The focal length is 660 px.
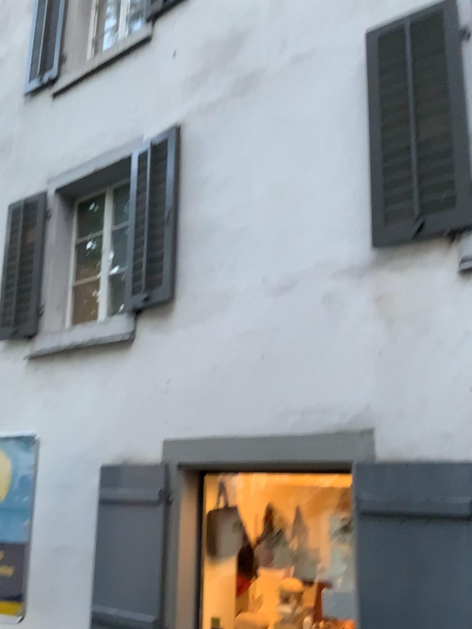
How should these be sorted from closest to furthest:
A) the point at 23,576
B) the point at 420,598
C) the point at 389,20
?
the point at 420,598 < the point at 389,20 < the point at 23,576

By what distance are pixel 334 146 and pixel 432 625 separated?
2.69m

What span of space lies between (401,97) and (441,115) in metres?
0.29

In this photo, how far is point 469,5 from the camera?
3.70m

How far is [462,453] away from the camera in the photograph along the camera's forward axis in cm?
310

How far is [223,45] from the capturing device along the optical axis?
4.97 metres

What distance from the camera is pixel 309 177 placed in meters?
4.16

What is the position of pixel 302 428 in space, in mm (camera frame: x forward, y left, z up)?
(3736, -383, -652)

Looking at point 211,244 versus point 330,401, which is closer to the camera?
point 330,401

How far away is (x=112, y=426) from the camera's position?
479 cm

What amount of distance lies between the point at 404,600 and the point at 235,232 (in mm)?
2499

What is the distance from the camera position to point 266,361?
4.04m

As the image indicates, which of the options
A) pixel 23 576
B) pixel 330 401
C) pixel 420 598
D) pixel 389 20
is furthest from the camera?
pixel 23 576

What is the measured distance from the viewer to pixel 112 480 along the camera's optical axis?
4564mm

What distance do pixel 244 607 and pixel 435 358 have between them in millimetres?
2274

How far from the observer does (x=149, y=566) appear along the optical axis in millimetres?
4212

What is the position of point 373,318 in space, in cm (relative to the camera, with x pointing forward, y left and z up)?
(360, -75, -2)

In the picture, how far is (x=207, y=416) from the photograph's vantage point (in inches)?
167

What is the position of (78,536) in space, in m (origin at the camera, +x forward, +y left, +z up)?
(4.88, 1.17, -1.66)

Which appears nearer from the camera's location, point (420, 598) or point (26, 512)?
point (420, 598)

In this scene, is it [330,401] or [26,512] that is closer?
[330,401]

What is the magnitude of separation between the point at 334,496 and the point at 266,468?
1.51ft

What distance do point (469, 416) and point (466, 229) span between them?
0.97 metres
